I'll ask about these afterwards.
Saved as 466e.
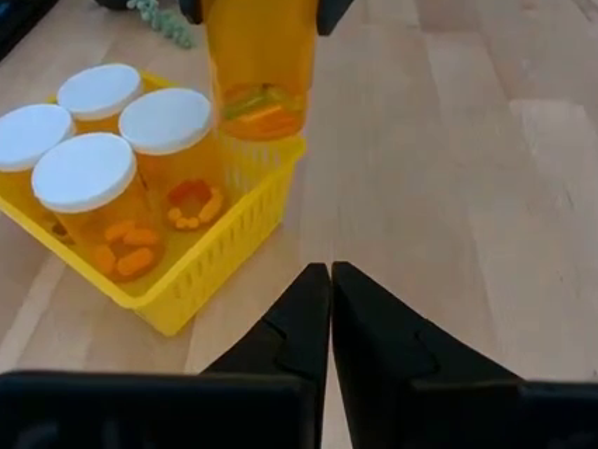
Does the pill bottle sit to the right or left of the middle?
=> left
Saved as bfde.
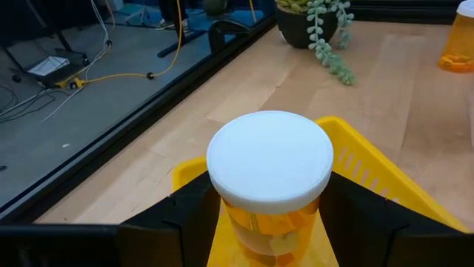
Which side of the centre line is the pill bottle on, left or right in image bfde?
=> right
